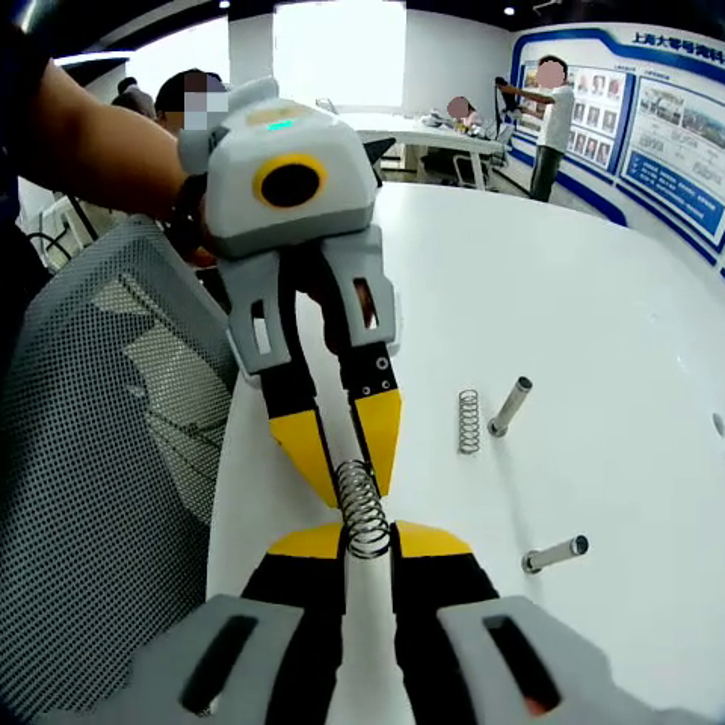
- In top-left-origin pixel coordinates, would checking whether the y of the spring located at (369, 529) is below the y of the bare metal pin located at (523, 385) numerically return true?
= no
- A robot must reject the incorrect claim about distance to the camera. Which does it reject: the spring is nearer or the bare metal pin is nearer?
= the bare metal pin is nearer
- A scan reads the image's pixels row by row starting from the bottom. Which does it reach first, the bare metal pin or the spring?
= the spring
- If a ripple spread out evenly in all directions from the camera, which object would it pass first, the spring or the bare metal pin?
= the spring
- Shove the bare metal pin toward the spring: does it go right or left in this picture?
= left
